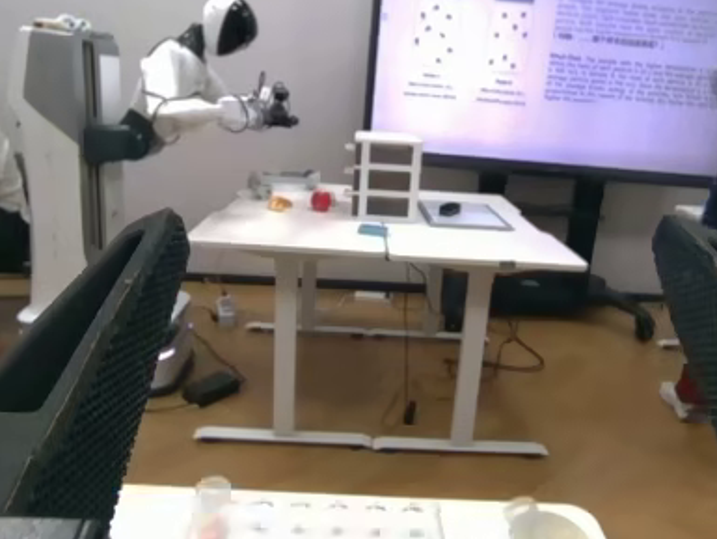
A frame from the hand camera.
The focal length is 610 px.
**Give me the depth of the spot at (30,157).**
209.6 centimetres

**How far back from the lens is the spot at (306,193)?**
255.6 centimetres

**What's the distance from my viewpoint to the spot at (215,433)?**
206.0 centimetres

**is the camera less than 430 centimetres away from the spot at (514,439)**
yes

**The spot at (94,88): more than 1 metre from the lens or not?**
yes

